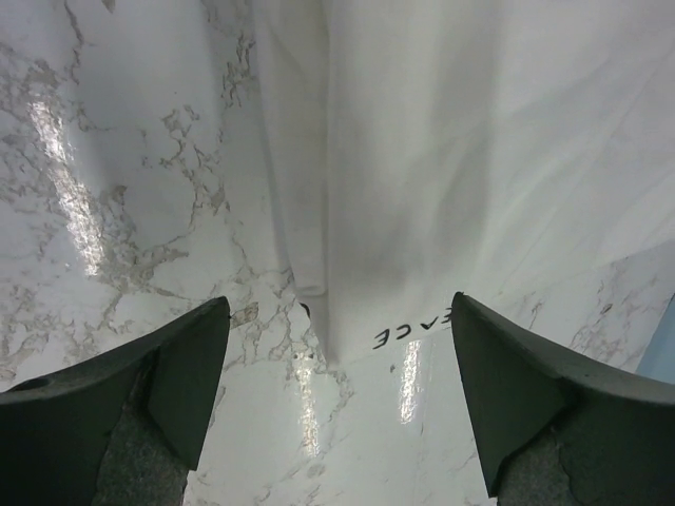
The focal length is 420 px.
**Question:** Are the gripper fingertips closer than 5 centimeters to the white t-shirt @ 441,131?
a. No b. Yes
**Answer:** a

